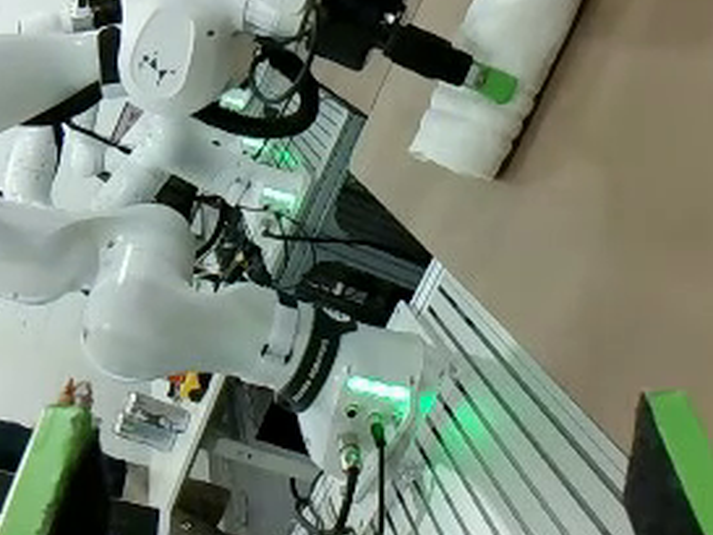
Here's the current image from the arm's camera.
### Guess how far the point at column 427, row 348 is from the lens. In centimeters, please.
The depth is 112.9 cm.

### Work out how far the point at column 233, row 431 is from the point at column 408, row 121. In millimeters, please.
That's roughly 1753 mm.

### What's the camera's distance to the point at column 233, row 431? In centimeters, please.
Its depth is about 265.8 cm.

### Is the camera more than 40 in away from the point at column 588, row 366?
No.

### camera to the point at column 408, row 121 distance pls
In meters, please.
About 1.077 m from the camera.

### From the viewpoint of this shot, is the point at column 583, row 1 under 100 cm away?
Yes.

